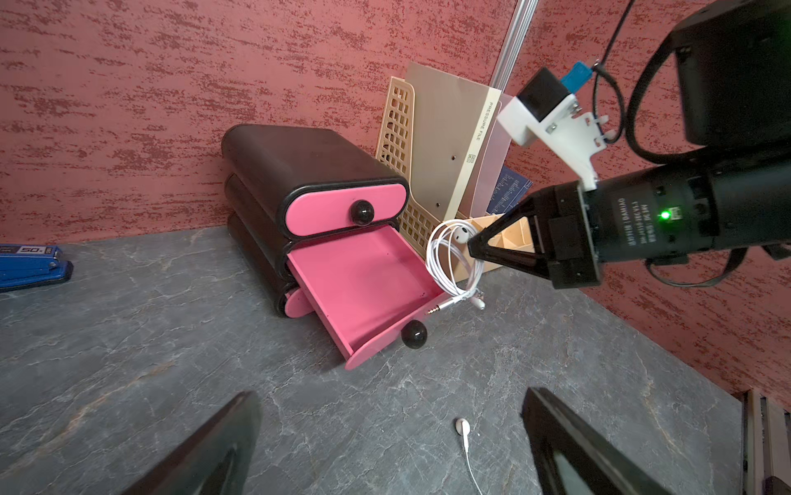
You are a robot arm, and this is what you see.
(1) If a right-to-left scan line sweeps across the photo, does it pass the gripper after or before the white earbud at pixel column 462, row 425?
Solution: after
(2) Which side of the white earbud at pixel column 462, row 425 do I put my fingers on to slide it farther from the gripper, right or left, in the camera view?
Solution: left
